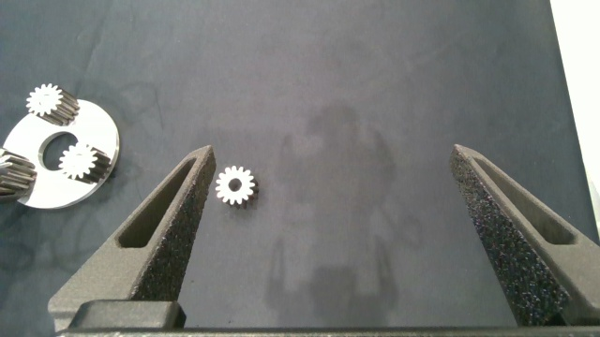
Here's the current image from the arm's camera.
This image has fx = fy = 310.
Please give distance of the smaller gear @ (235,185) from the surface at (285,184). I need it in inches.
2.2

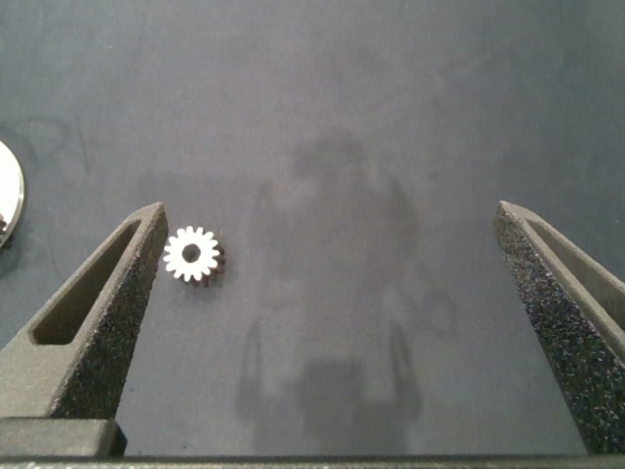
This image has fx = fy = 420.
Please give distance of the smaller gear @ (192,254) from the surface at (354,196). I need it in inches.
5.5

